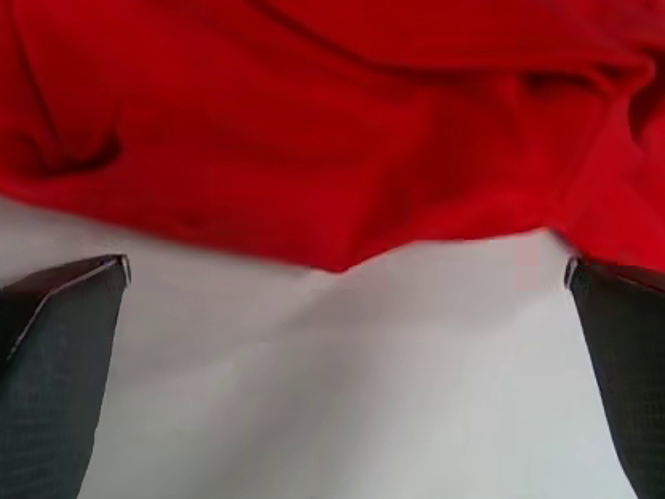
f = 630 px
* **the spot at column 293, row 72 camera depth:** 0.132 m
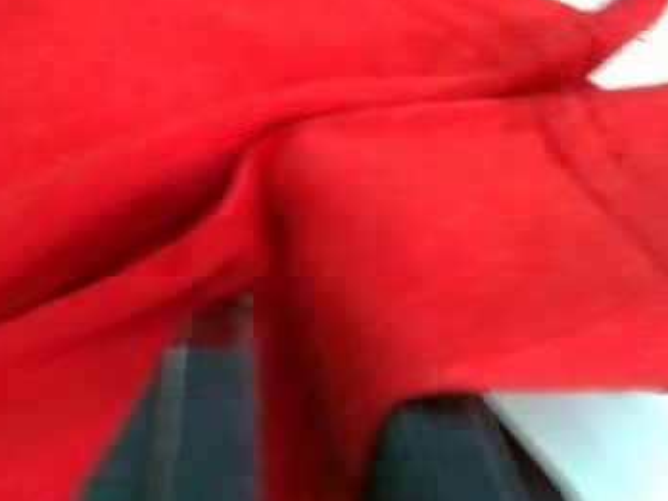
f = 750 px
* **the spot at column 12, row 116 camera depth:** 0.112 m
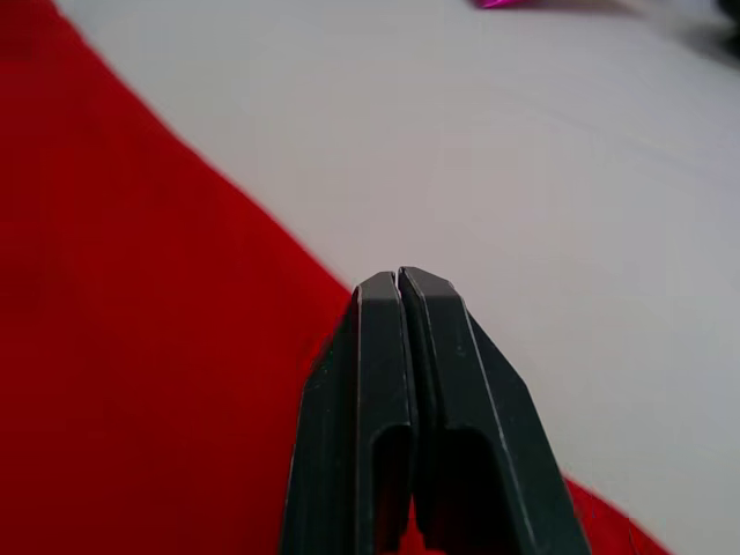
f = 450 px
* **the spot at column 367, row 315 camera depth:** 0.070 m
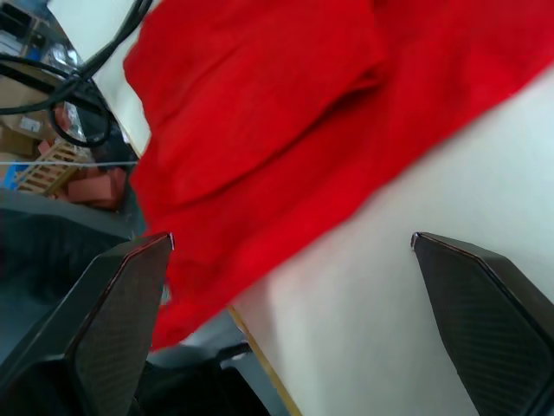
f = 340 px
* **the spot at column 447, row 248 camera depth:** 0.083 m
